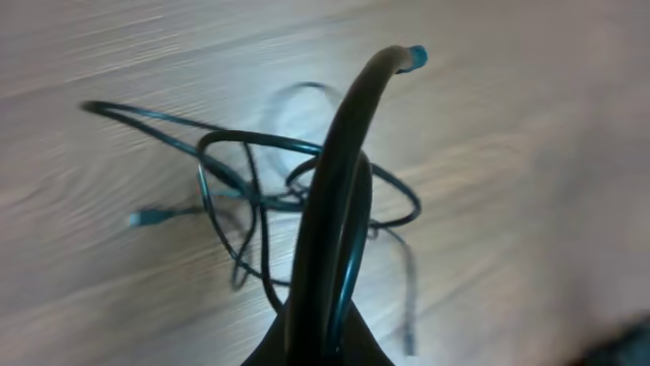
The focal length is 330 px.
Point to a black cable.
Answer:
[340,174]

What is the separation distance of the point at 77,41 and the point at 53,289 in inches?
10.34

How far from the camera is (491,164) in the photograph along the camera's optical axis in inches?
18.32

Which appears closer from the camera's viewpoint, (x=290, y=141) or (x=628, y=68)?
(x=290, y=141)

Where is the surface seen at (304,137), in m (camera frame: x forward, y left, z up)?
(0.403, 0.027, 0.056)

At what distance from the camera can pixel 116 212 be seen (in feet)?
1.167

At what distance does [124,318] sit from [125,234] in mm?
93

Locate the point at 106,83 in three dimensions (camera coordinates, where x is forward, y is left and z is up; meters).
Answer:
(0.353, 0.238, 0.108)

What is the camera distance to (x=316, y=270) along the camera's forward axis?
0.208 ft

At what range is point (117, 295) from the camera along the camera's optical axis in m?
0.356

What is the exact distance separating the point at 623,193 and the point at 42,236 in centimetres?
79.3

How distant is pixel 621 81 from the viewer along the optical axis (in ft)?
1.708

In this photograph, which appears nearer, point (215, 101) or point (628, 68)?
point (215, 101)

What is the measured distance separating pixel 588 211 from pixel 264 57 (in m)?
0.531

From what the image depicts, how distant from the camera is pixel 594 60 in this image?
1.667 ft

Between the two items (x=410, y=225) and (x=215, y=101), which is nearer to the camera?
(x=215, y=101)

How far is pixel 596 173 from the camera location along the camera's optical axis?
1.675ft

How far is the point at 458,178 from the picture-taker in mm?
453
